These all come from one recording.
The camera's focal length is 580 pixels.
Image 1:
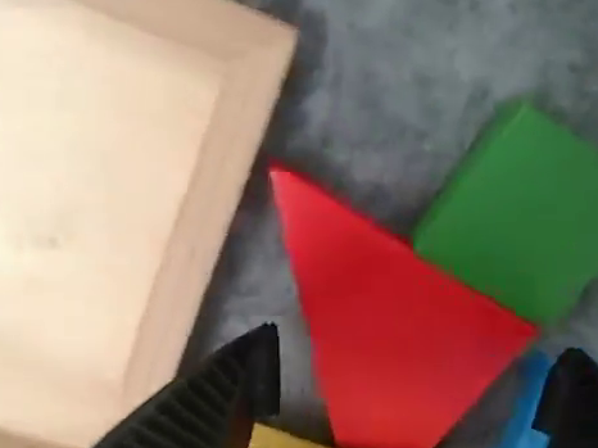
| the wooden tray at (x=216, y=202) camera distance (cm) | 11.4 |
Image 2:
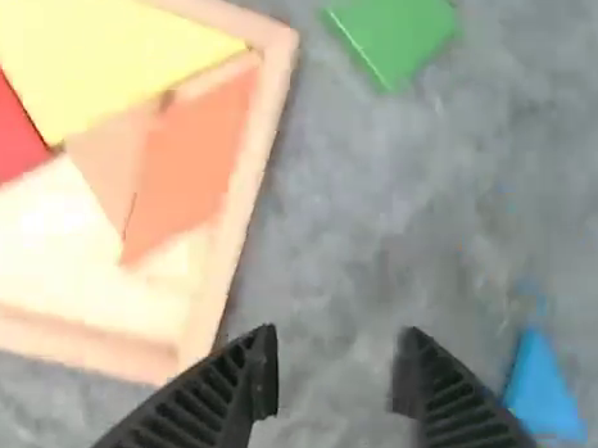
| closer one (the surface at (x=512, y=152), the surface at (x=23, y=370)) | surface at (x=23, y=370) |
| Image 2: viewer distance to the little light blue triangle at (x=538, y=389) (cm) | 20.9 |
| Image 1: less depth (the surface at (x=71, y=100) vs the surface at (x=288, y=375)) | surface at (x=71, y=100) |
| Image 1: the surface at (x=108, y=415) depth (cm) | 14.3 |
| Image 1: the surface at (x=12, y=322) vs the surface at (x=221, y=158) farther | surface at (x=12, y=322) |
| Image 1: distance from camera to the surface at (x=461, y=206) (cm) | 11.8 |
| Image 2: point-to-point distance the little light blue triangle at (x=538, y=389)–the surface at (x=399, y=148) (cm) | 10.1 |
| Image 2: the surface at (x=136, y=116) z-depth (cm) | 18.8 |
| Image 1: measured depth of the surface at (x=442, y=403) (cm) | 13.4 |
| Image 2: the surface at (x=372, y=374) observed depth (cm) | 20.6 |
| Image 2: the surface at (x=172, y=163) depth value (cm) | 18.8 |
